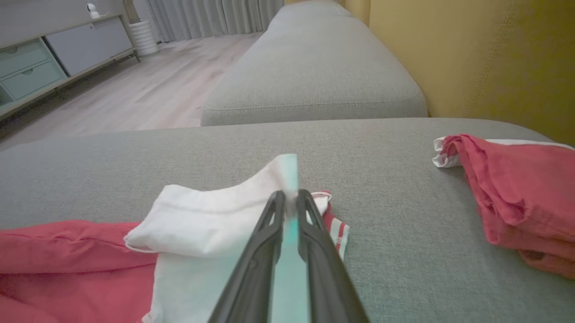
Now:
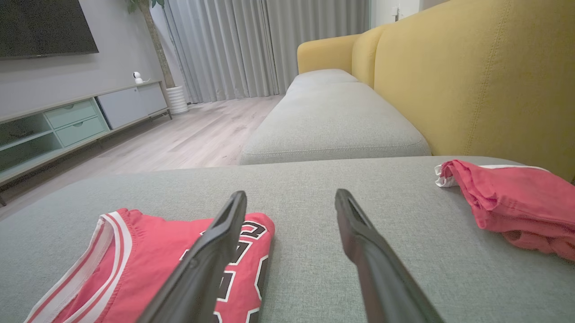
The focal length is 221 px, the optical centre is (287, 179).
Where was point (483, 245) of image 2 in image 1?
[488, 263]
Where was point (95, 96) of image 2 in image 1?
[42, 35]
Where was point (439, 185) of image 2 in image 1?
[437, 164]
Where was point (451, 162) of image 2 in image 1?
[459, 138]
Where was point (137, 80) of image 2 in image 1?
[93, 15]
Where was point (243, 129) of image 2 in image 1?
[220, 75]
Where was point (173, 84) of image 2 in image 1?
[137, 18]
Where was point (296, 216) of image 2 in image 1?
hidden
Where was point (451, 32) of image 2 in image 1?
out of view
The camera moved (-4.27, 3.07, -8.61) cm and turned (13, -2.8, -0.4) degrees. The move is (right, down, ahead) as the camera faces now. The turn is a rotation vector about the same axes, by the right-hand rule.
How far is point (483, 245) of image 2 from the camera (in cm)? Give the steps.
Match in image 1: (488, 263)
Lens distortion: too large to triangulate
Estimated depth: about 22.3 cm
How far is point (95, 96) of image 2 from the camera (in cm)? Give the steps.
Match in image 1: (42, 35)
Lens distortion: too large to triangulate
Estimated depth: about 189.8 cm
